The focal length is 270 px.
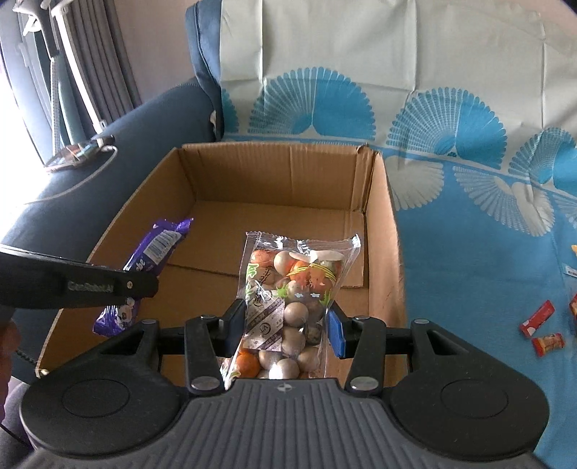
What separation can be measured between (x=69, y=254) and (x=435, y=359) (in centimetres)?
37.9

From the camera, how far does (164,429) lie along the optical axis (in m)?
0.039

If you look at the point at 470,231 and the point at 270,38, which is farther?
the point at 270,38

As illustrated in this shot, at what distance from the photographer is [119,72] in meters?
0.686

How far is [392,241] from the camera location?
0.719 ft

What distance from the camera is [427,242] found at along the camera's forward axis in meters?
0.369

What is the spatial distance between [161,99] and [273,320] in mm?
565

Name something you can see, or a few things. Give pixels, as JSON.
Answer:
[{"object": "clear candy bag", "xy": [291, 298]}]

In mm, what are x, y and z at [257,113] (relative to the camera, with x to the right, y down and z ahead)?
(-64, -281, 546)

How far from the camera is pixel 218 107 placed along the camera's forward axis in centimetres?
54.5

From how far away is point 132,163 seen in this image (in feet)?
1.198

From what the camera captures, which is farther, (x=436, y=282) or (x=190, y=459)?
(x=436, y=282)

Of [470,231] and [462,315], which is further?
[470,231]

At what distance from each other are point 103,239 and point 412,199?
1.509 feet

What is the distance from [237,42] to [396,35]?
0.330 meters

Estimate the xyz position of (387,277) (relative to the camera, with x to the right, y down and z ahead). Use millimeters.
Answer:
(87, 32, 222)

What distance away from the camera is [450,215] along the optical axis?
39.7cm

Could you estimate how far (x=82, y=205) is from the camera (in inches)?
11.18
